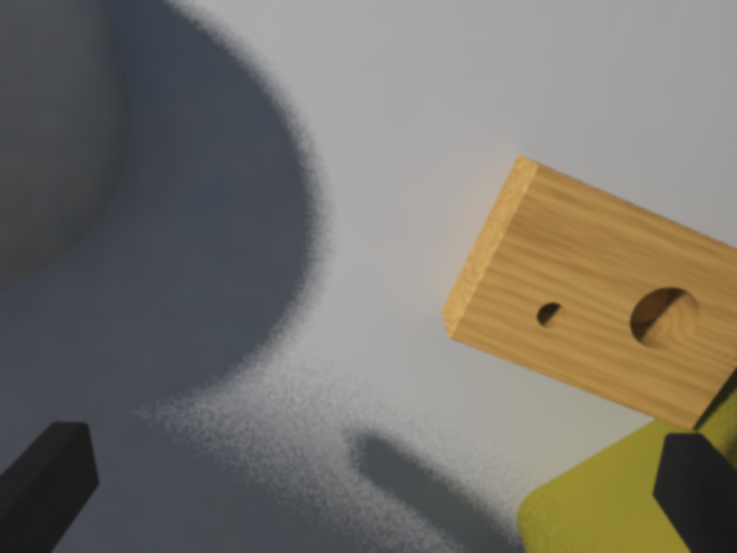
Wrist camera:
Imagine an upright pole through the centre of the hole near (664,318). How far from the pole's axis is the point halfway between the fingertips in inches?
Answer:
2.5
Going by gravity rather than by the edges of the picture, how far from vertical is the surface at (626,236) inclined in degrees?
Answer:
90
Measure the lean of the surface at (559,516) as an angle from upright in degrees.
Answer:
0
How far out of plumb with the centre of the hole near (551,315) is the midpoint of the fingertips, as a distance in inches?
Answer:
1.6
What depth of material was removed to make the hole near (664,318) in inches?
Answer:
0.5
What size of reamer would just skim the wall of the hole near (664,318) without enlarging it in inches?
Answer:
0.6
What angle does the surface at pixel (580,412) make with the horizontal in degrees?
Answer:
0
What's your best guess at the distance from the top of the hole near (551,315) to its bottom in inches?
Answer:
0.3
